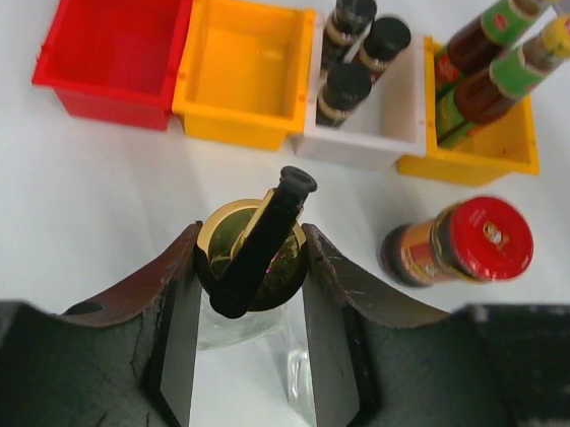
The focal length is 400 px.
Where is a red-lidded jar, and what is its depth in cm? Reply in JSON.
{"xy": [477, 241], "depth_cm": 29.1}
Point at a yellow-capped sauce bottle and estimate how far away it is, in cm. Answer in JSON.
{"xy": [493, 31], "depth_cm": 35.8}
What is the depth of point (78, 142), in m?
0.405
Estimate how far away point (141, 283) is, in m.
0.090
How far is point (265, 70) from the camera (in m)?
0.464
